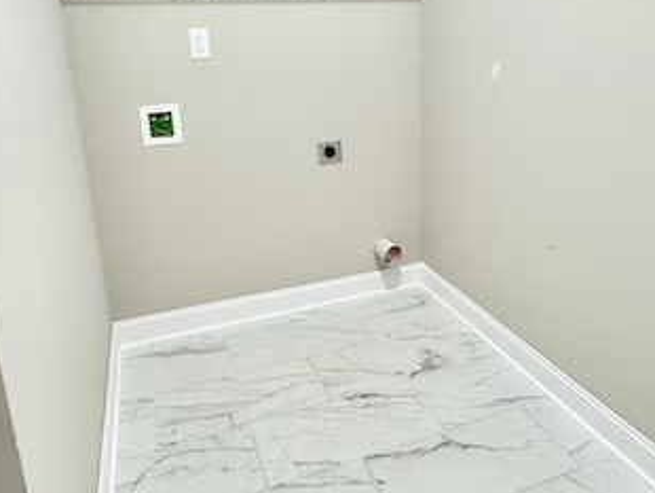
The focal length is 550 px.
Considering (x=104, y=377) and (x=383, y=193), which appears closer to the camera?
(x=104, y=377)

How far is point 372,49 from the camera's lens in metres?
2.18

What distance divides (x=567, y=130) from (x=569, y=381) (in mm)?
800

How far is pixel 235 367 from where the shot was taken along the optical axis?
2125 millimetres

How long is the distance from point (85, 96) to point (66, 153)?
474 mm

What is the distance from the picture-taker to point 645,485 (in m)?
1.52

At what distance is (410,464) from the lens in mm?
1643

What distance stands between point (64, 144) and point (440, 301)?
1.64 metres

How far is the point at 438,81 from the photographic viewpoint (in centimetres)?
216

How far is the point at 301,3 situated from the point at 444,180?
93cm

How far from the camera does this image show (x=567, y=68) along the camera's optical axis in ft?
4.91

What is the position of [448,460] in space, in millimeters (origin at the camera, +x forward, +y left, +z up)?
(1648, -355, -591)

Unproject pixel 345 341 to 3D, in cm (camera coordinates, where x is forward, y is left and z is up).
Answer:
(224, -8, -35)

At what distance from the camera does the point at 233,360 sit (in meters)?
2.16

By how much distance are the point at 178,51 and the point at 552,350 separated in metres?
1.66

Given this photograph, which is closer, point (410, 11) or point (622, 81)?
point (622, 81)

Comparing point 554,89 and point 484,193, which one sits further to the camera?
point 484,193

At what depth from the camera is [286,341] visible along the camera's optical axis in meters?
2.26

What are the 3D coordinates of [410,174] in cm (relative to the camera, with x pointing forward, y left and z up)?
(244, -39, 34)

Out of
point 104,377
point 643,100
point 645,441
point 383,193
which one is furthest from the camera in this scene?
point 383,193

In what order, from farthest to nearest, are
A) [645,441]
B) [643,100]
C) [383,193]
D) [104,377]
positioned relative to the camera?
[383,193]
[104,377]
[645,441]
[643,100]

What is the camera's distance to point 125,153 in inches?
80.0

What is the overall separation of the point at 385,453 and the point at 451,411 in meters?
0.28
